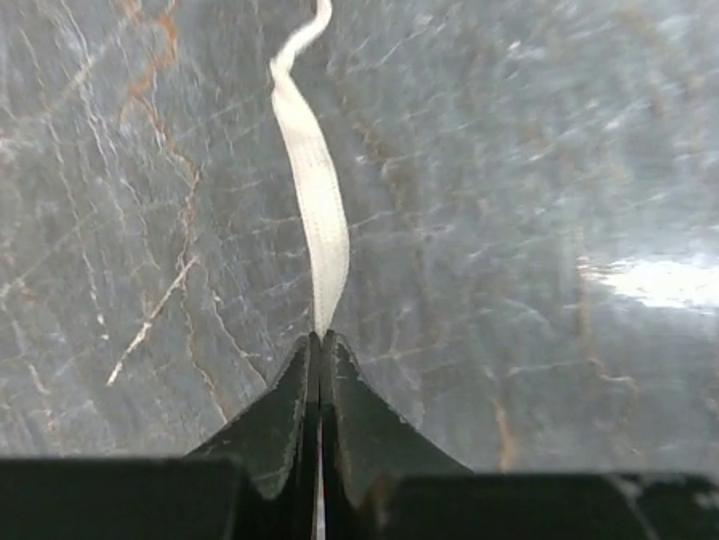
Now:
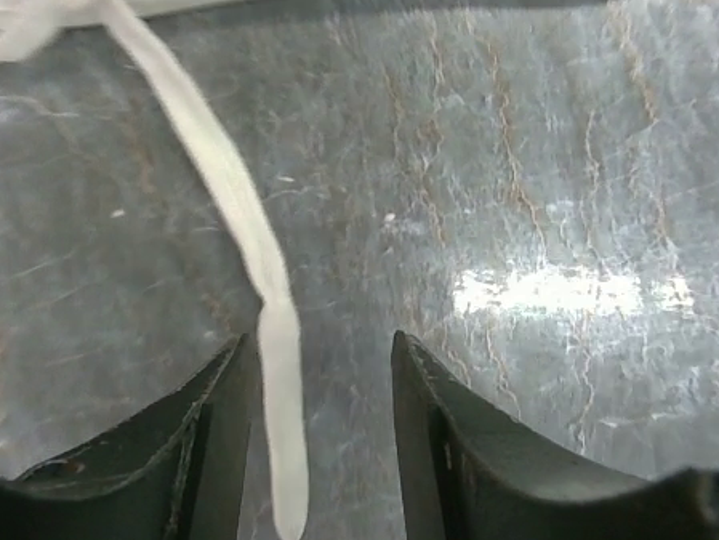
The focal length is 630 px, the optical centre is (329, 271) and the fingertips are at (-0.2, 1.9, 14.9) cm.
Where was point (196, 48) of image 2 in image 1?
out of view
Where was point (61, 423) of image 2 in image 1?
[240, 241]
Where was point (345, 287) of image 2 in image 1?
[475, 111]
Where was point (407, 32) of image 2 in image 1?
out of view
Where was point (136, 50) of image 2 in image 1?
out of view
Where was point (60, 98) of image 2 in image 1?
out of view
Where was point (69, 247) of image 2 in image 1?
[251, 91]
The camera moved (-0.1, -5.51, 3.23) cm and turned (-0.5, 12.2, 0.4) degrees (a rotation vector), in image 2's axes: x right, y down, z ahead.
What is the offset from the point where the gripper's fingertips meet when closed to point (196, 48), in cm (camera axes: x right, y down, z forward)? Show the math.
In image 1: out of view, so can't triangulate
Estimated depth ≈ 15.3 cm
Right of the camera = (x - centre x) × depth / focal length = (196 - 329) × 15.3 / 630 = -3.2 cm
Down from the camera = (y - centre y) × depth / focal length = (48 - 271) × 15.3 / 630 = -5.4 cm
From the fingertips = (right, down, depth) - fingertips = (-3.2, -5.4, 15.3) - (-0.2, 1.9, 14.9) = (-3.0, -7.3, 0.4) cm
Between the fingers? no
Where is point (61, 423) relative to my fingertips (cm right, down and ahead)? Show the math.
In image 1: (240, 241)
Lens distortion: small
With the camera's turn undone = (240, 241) rotated by (0.5, -12.2, -0.4) degrees = (96, 235)
Disparity in y = 235 - 423 = -188 px
Pixels from centre = 235 - 271 = -36 px
Depth = (focal length × move down - pixels from centre × move ahead) / disparity = (630 × (-5.51) - (-36) × 3.23) / (-188) = (-3471.3 - (-116.28)) / (-188) = -3355.02 / (-188) = 17.8 cm
Right of the camera = (x - centre x) × depth / focal length = (61 - 329) × 17.8 / 630 = -7.6 cm
Down from the camera = (y - centre y) × depth / focal length = (423 - 271) × 17.8 / 630 = 4.3 cm
From the fingertips = (right, down, depth) - fingertips = (-7.6, 4.3, 17.8) - (-0.2, 1.9, 14.9) = (-7.4, 2.4, 2.9) cm
Between the fingers? no
